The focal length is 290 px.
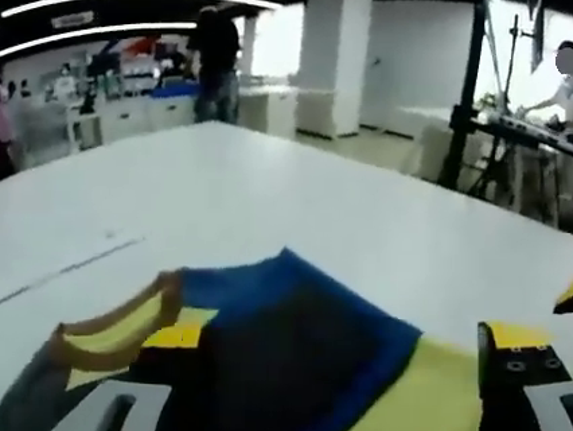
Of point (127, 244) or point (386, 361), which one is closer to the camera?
point (386, 361)

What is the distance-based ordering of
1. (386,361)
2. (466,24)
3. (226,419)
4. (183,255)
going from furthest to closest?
(466,24) > (183,255) > (386,361) > (226,419)

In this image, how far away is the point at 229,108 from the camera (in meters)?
2.133

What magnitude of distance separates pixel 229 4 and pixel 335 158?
5716mm

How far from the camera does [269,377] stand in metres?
0.163

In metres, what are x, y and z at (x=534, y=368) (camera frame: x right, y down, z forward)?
(0.071, 0.049, 0.052)

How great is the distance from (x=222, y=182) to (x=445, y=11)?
4.724m

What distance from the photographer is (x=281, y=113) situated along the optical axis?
2.857 metres

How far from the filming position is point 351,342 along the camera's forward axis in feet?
0.595

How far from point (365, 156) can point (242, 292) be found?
3235 millimetres

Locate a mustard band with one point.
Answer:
(105, 340)

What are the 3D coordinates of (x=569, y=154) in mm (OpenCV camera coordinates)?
(515, -113, 321)

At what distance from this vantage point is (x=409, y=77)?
12.617 feet

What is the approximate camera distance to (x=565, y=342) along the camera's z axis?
0.139m

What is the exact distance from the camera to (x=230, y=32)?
6.147 feet

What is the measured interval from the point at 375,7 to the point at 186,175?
197.67 inches

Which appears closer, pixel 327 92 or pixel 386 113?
pixel 327 92

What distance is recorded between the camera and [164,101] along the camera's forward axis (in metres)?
1.975
